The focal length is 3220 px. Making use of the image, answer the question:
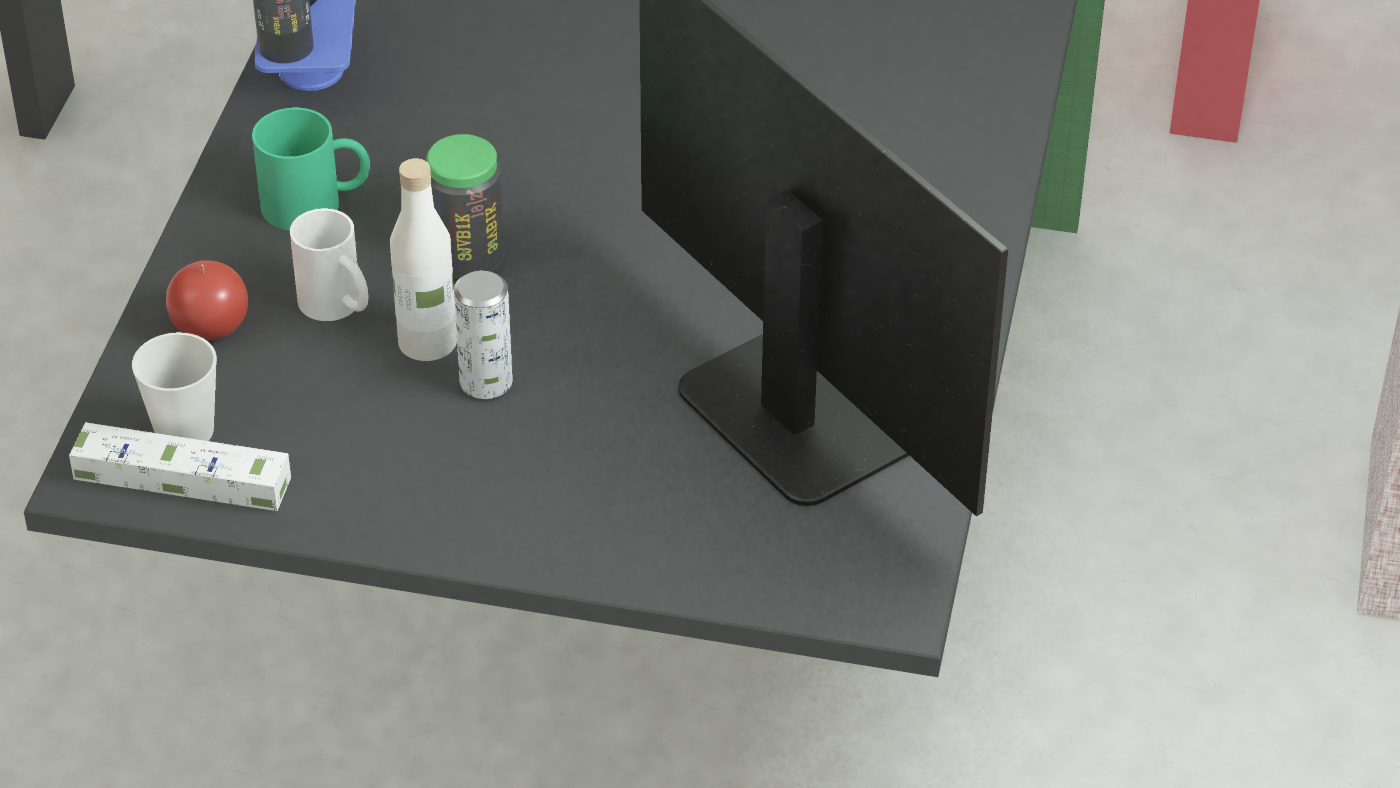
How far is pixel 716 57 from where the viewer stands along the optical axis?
3048mm

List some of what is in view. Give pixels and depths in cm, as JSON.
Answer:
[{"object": "cup", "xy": [178, 384], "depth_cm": 319.7}, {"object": "bottle", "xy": [422, 270], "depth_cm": 318.8}]

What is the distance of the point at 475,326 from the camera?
3160 mm

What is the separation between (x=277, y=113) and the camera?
11.157 feet

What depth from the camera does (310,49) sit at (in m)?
3.509

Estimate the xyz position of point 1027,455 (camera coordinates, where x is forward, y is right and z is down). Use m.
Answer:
(4.264, 0.434, 0.081)

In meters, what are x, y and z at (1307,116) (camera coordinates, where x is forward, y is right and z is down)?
(4.771, 0.901, -0.411)

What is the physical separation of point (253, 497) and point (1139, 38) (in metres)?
2.195

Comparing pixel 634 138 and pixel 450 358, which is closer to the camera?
pixel 450 358

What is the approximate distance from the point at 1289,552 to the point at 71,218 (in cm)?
177.5

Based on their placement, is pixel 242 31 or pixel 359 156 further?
pixel 242 31

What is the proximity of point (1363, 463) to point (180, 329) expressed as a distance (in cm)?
172.5

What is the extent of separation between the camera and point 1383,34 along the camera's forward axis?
4913mm

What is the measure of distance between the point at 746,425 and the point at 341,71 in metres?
0.717

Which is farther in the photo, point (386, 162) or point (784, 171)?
point (386, 162)

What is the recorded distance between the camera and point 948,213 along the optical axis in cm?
282.2

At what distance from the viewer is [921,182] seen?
2842 mm

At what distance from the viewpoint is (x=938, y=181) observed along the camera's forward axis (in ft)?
11.414
